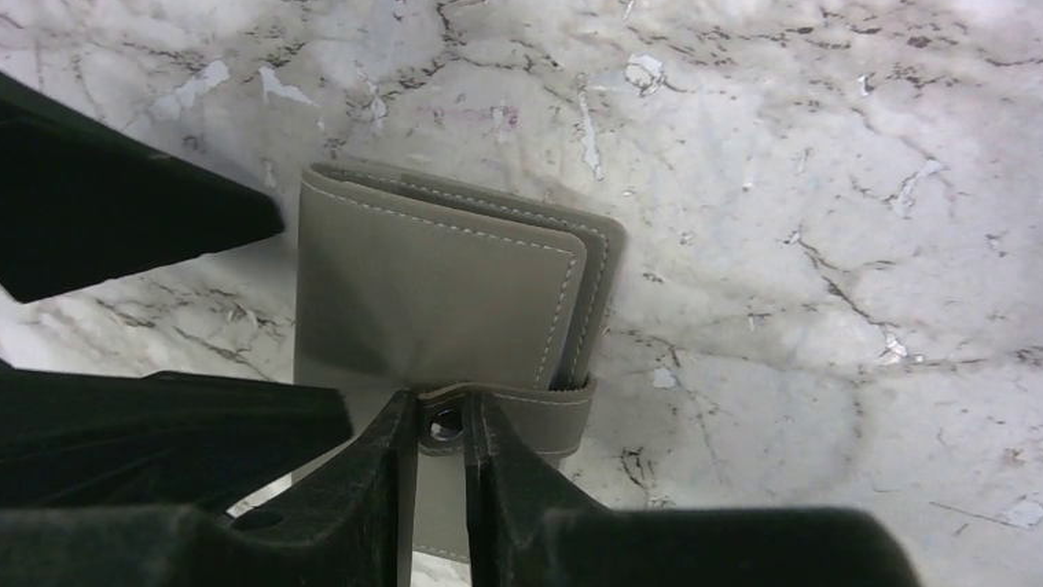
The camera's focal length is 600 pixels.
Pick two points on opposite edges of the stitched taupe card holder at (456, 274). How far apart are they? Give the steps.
True size ≈ 8.0 cm
Edges: (298, 284), (596, 344)
Size in the image = √((596 − 298)² + (344 − 284)²) = 304 px
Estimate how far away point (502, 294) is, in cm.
14.2
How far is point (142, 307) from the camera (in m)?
0.223
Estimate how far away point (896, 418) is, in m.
0.135
